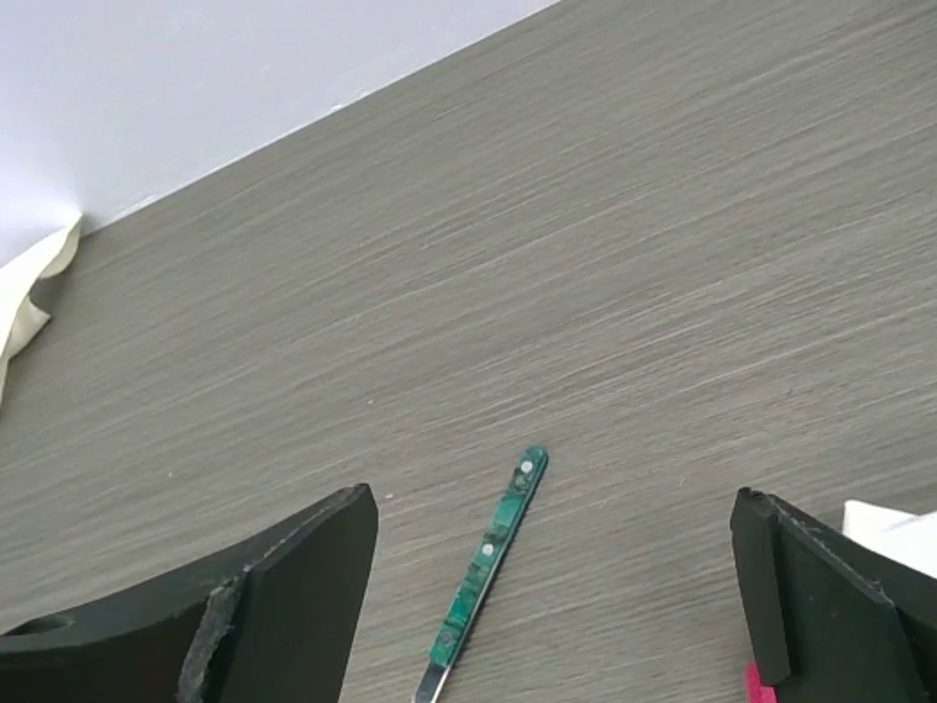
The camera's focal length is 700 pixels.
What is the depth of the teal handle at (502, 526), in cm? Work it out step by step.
Actual size: about 11.6 cm
Opposite edges: (438, 665), (540, 446)
Size in the image = sqrt((540 - 438)^2 + (665 - 446)^2) = 242 px
Distance = focal length * actual size / size in the image = 700 * 11.6 / 242 = 33.6 cm
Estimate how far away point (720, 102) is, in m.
0.408
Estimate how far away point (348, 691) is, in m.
0.351
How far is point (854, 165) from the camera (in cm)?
36.3
